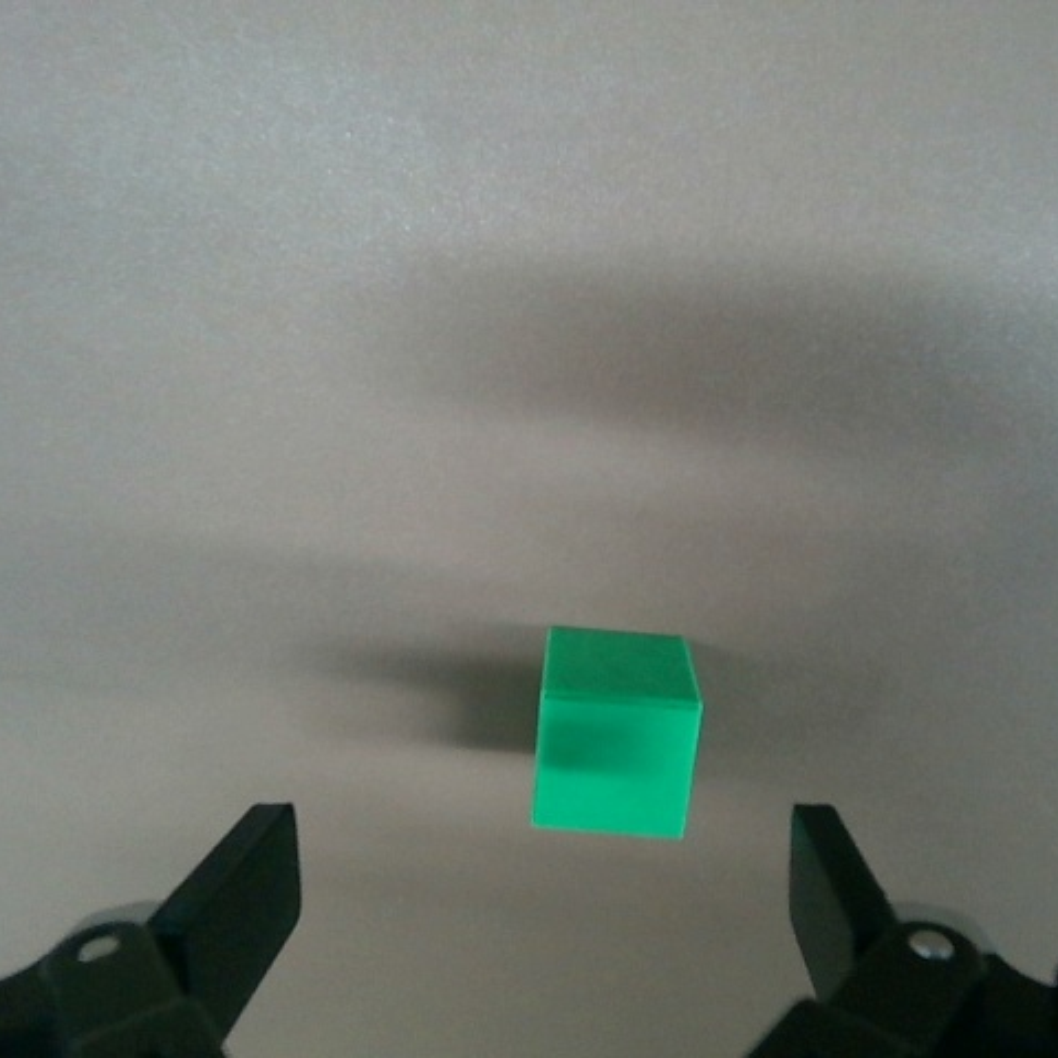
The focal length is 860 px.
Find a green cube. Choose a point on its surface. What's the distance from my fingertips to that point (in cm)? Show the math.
Where the fingertips would meet: pixel (545, 861), depth: about 16.4 cm
Green cube: pixel (620, 704), depth: about 17.7 cm
Ahead = object depth - fingertip depth = 17.7 - 16.4 = 1.3 cm
Right of the fingertips: about 1.5 cm
Down from the fingertips: about -2.8 cm
Distance = sqrt(ahead^2 + right^2 + down^2) = sqrt(1.3^2 + 1.5^2 + (-2.8)^2) = 3.4 cm
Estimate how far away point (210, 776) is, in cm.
22.8
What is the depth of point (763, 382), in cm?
19.5
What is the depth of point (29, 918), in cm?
24.3
